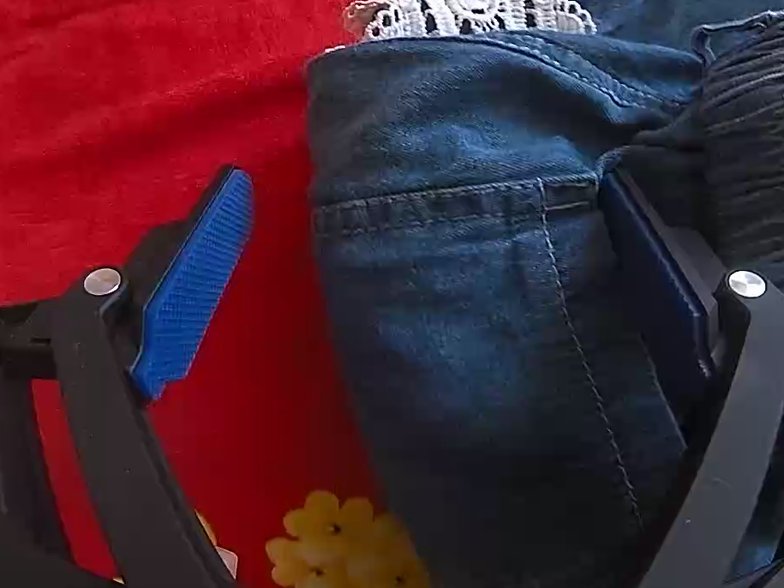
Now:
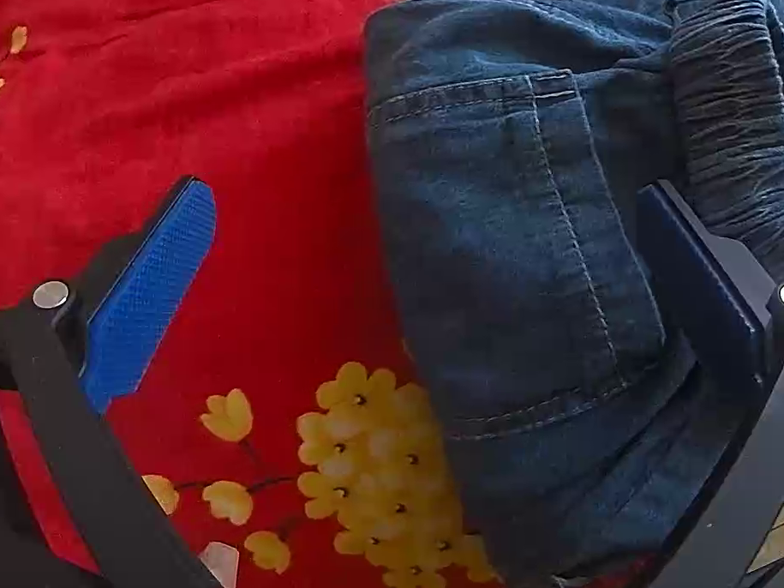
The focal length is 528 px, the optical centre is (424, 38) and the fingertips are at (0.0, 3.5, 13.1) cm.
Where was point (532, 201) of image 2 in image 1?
[544, 351]
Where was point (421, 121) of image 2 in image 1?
[393, 241]
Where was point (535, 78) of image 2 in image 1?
[550, 184]
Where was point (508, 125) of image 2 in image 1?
[514, 252]
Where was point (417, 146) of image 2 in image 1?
[389, 277]
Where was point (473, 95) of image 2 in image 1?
[465, 207]
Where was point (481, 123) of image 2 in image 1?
[476, 248]
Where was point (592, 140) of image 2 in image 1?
[619, 272]
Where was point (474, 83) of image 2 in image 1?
[466, 190]
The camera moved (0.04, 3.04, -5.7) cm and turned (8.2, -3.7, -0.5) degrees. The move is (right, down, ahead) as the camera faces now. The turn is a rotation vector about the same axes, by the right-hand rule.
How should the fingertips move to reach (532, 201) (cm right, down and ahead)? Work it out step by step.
Same point in image 1: (544, 351)
Lens distortion: too large to triangulate
Depth by eye ≈ 12.9 cm
Right of the camera ≈ 2.8 cm
Down from the camera ≈ 4.2 cm
Offset = (right, down, depth) - fingertips = (2.8, 4.2, 12.9) - (0.0, 3.5, 13.1) = (2.8, 0.7, -0.2) cm
Would the fingertips close on that exact spot? maybe
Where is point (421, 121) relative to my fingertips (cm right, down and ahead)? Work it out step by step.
Same point in image 1: (393, 241)
Lens distortion: small
Without the rotation = (393, 241) rotated by (-8.2, 3.7, 0.5) degrees = (424, 333)
Shift in y = 333 - 121 = 212 px
Pixels from centre = 333 - 38 = 295 px
Depth = (focal length * move down - pixels from centre * move ahead) / shift = (528 * 3.04 - 295 * (-5.7)) / 212 = (1605.12 - (-1681.5)) / 212 = 3286.62 / 212 = 15.5 cm
Right of the camera = (x - centre x) * depth / focal length = (421 - 424) * 15.5 / 528 = -0.1 cm
Down from the camera = (y - centre y) * depth / focal length = (121 - 38) * 15.5 / 528 = 2.4 cm
Offset = (right, down, depth) - fingertips = (-0.1, 2.4, 15.5) - (0.0, 3.5, 13.1) = (-0.1, -1.1, 2.4) cm
Would the fingertips close on that exact spot? no
